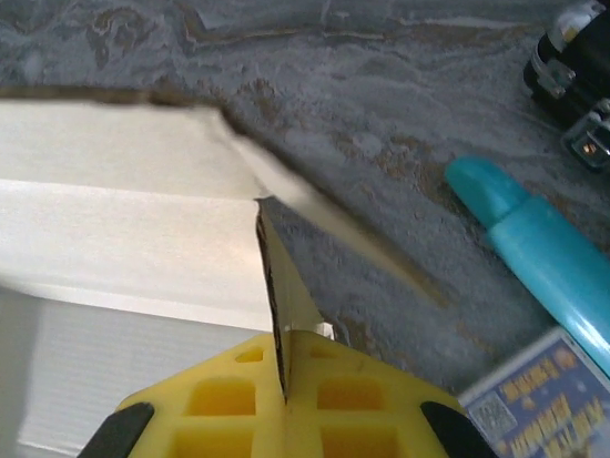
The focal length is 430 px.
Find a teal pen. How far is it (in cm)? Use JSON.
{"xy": [547, 258], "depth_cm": 18.2}
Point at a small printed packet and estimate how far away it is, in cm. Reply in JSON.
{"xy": [547, 403], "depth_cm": 17.8}
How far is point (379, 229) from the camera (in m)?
0.230
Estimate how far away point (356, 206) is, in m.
0.236
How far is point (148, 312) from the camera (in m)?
0.220
